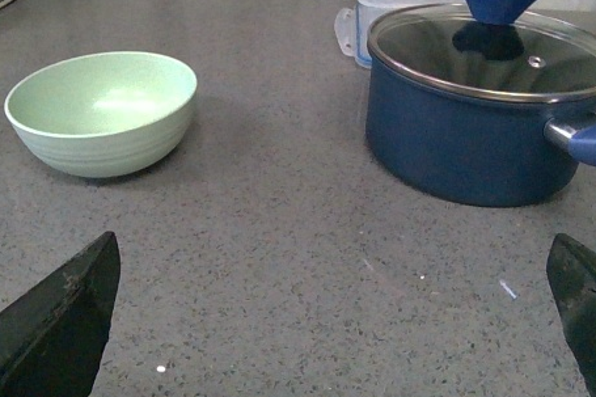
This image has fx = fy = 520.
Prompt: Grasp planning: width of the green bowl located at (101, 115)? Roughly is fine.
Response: 0.12 m

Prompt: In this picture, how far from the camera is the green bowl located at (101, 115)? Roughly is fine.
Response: 0.44 m

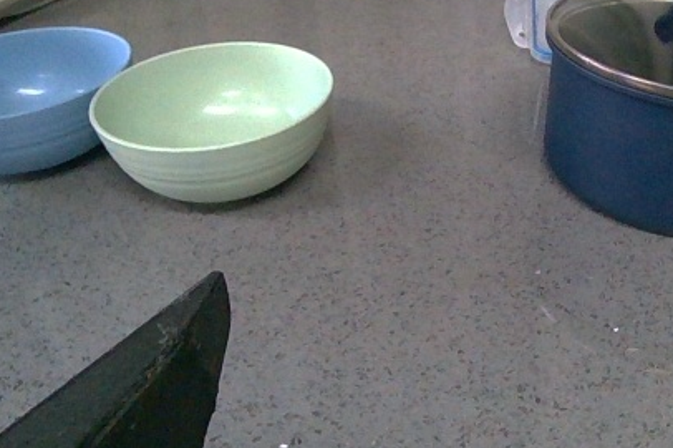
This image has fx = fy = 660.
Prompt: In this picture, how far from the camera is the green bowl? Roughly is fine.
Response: 0.44 m

